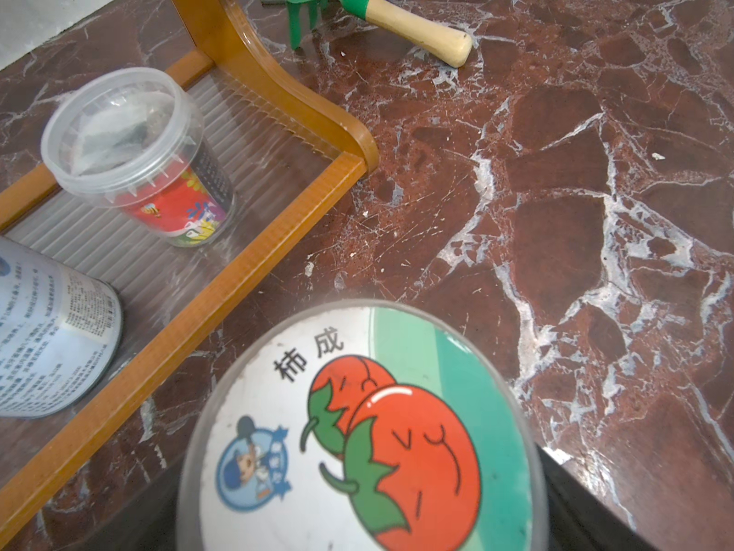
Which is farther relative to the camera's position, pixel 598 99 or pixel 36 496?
pixel 598 99

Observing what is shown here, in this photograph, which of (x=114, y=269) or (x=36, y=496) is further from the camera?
(x=114, y=269)

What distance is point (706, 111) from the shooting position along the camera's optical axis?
22.1cm

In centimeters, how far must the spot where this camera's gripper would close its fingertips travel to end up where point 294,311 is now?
10.7

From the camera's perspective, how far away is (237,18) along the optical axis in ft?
0.633

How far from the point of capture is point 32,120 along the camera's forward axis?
0.895 feet

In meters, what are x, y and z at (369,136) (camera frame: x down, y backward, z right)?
(-0.080, -0.189, 0.001)

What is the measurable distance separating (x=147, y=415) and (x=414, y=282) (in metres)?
0.169

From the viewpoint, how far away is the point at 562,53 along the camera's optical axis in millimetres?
254

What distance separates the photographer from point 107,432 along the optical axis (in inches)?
5.94

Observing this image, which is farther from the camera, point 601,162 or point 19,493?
point 601,162

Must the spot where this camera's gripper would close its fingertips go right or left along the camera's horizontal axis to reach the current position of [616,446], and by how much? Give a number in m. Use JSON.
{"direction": "right", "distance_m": 0.122}

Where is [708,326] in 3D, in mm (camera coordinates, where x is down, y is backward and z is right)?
(26, -168, 183)

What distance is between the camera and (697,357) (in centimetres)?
16.3

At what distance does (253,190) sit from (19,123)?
247 mm

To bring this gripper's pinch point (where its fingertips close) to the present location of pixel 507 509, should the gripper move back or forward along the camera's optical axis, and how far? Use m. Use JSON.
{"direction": "back", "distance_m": 0.030}

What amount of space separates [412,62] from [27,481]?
350 millimetres

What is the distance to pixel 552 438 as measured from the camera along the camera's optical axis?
0.506 ft

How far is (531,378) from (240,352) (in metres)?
0.163

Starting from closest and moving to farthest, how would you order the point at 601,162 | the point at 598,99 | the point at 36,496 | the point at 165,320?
the point at 36,496
the point at 165,320
the point at 601,162
the point at 598,99

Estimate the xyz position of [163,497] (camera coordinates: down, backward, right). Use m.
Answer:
(0.047, -0.069, -0.046)

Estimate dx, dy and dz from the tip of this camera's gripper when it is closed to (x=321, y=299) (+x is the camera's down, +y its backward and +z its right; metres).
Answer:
(-0.036, -0.095, -0.027)

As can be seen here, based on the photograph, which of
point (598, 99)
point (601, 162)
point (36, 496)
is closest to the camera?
point (36, 496)

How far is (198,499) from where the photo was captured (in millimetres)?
65

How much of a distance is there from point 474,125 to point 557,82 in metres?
0.077

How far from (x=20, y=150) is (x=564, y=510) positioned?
41.8 centimetres

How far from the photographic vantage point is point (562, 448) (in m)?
0.152
